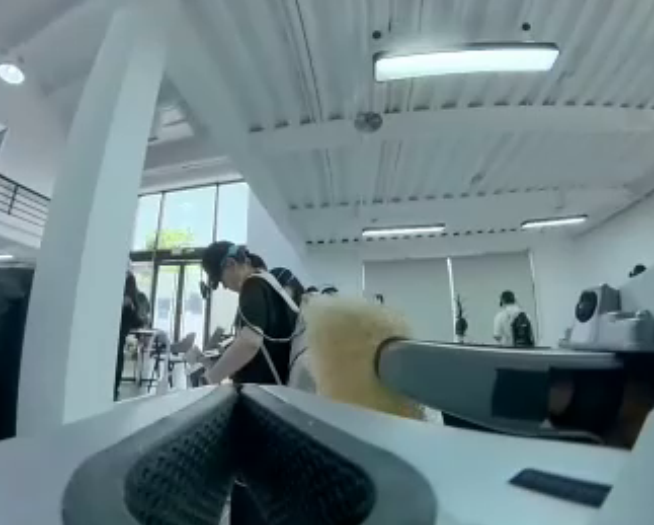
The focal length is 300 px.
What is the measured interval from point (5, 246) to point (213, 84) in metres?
4.656

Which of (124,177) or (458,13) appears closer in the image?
(124,177)

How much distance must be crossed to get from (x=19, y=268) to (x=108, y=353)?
661mm

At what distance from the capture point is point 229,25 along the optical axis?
5.504ft

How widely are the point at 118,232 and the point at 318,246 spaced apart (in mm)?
4205

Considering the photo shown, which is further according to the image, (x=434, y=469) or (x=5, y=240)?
(x=5, y=240)

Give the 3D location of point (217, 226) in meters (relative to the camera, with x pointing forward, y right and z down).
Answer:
(4.497, -1.675, -0.565)

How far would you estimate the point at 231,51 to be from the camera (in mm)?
1905

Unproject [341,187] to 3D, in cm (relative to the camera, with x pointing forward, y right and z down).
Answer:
(424.3, 21.8, -103.1)

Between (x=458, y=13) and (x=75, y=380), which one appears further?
(x=458, y=13)

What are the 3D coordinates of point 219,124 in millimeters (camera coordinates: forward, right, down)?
(2333, -869, -1188)

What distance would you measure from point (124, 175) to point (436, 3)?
2.215 m

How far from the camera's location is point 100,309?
828mm

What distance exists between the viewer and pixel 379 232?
480.4cm

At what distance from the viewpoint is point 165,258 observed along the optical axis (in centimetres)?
438.8

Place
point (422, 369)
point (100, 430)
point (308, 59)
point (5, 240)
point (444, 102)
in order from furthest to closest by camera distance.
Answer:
point (5, 240), point (444, 102), point (308, 59), point (422, 369), point (100, 430)

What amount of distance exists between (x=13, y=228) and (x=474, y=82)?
6547 mm

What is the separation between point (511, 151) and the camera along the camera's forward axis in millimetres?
3584

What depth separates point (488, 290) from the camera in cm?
498.3

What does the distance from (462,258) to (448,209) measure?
88.8cm

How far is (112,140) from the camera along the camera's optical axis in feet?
2.889

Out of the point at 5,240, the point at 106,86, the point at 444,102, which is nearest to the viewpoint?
the point at 106,86

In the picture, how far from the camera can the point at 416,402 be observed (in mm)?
135
